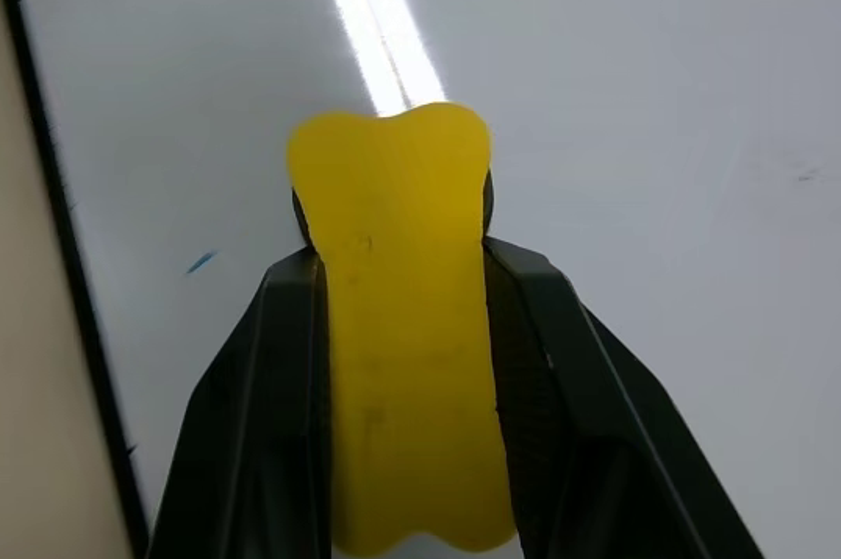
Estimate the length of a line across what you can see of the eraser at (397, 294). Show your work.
Actual size: about 6.0 cm
Endpoints: (386, 117), (414, 534)
Apparent size = sqrt((414 - 386)^2 + (534 - 117)^2) = 418 px
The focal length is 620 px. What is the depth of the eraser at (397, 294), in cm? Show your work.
Distance from the camera = focal length * actual size / apparent size = 620 * 6.0 / 418 = 8.9 cm
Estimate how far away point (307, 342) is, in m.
0.070
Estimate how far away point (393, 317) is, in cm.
8.7
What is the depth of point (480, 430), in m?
0.081
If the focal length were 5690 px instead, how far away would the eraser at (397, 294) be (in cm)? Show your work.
Distance from the camera = focal length * actual size / apparent size = 5690 * 6.0 / 418 = 81.7 cm
